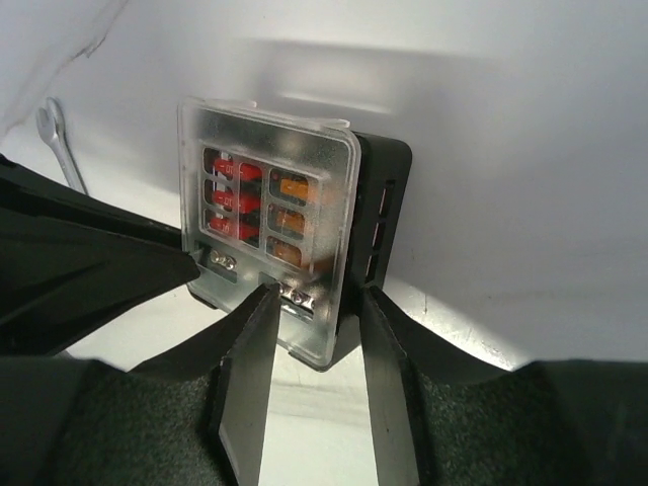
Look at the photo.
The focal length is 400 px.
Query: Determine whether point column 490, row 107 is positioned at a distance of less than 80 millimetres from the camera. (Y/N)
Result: N
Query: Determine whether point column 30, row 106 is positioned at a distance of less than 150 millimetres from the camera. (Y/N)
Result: N
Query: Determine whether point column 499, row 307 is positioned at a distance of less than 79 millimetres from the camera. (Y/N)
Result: N
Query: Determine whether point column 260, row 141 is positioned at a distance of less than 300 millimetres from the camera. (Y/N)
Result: Y
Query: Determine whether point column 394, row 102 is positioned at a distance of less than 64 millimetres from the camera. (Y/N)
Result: N
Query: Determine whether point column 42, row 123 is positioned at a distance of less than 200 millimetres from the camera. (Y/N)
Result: N
